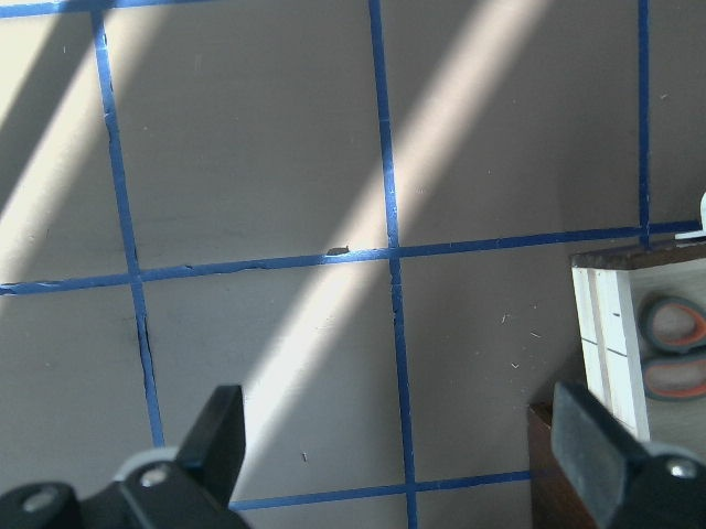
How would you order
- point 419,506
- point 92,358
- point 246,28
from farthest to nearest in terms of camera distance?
point 419,506 > point 92,358 > point 246,28

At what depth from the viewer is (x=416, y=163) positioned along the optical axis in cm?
46.6

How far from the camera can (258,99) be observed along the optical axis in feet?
1.481

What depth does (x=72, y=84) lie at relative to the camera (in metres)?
0.442

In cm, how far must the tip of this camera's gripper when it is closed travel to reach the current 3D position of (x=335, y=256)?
31.9

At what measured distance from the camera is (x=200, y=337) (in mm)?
477

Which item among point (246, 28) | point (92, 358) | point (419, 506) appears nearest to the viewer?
point (246, 28)

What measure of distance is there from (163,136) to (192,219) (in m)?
0.077

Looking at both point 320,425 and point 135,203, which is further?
point 320,425

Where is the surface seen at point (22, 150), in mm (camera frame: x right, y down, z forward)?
(-295, -98, 447)

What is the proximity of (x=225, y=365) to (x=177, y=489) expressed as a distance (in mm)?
405

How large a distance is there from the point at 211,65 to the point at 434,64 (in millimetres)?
194

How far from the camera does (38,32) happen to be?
1.426ft

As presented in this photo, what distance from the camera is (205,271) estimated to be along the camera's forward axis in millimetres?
469

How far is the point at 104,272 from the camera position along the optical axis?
1.523 feet

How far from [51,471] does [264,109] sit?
39.5 centimetres

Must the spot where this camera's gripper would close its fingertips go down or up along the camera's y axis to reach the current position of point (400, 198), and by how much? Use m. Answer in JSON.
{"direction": "up", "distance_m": 0.097}

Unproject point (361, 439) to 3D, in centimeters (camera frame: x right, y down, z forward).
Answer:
(-0.1, 17.1, 50.0)

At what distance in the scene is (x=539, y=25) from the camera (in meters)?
0.455

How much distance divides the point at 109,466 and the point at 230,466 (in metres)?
0.441

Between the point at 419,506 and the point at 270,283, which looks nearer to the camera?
the point at 270,283

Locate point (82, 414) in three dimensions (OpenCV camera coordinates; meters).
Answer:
(-0.262, 0.143, 0.481)

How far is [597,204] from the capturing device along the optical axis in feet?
1.573

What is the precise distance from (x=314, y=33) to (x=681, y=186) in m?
0.365

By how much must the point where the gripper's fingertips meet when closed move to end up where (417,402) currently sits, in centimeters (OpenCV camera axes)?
(4.2, 9.7, 33.8)

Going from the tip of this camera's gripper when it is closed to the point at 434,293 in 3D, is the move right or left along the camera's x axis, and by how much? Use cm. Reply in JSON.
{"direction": "right", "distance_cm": 5.6}
